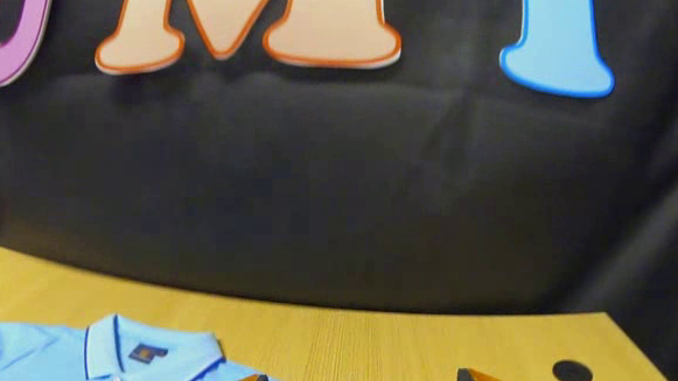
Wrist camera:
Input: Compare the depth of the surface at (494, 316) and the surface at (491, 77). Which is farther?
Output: It would be the surface at (494, 316).
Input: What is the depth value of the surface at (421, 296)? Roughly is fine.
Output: Its depth is about 46 cm.
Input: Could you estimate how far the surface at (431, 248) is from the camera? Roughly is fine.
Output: Close to 44 cm.
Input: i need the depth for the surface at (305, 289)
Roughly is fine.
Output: 46 cm, roughly.
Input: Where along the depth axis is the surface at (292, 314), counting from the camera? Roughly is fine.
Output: Looks like 44 cm.
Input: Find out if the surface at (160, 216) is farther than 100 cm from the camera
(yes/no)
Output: No
